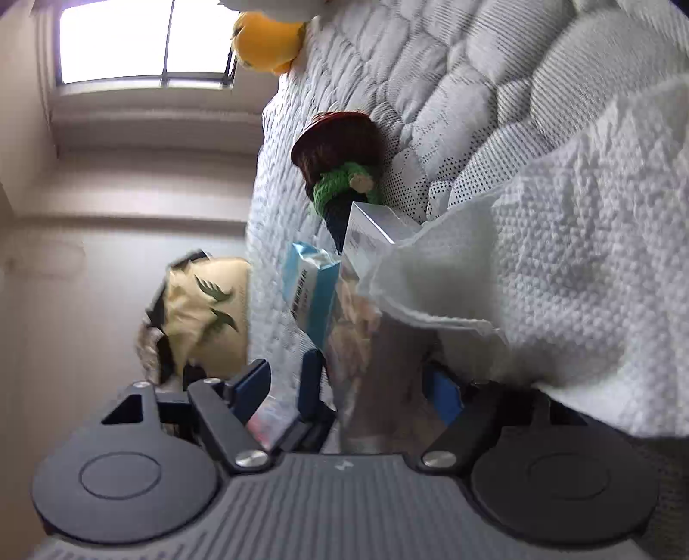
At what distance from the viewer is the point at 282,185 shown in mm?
681

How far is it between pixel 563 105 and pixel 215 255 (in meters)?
1.960

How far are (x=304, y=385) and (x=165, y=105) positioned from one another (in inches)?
94.81

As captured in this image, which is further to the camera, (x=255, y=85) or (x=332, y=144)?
(x=255, y=85)

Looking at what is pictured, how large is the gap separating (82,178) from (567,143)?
267.7 centimetres

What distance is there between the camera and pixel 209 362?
1.193 meters

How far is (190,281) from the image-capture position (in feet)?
4.117

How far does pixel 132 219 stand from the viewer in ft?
5.496

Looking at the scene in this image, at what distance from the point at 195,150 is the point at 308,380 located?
93.55 inches

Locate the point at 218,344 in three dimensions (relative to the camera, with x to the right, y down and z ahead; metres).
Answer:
(-0.495, 0.215, 1.192)

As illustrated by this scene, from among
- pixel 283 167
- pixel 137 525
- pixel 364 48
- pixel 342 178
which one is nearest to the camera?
pixel 137 525

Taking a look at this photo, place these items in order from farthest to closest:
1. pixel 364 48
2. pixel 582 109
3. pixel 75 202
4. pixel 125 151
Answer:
pixel 125 151
pixel 75 202
pixel 364 48
pixel 582 109

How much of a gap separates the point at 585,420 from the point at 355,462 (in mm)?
60

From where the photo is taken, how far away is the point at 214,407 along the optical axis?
3.00 inches

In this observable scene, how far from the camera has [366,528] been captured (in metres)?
0.040

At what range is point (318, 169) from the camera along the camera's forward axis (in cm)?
22.5

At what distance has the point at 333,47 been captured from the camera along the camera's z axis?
0.396m

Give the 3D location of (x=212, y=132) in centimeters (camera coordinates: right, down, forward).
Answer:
(-93.2, -111.4, 195.1)

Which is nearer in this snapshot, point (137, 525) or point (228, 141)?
point (137, 525)

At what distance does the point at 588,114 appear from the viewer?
0.074m

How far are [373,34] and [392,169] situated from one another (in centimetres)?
18.6

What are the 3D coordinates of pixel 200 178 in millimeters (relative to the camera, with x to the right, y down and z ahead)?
(-1044, -810, 2077)
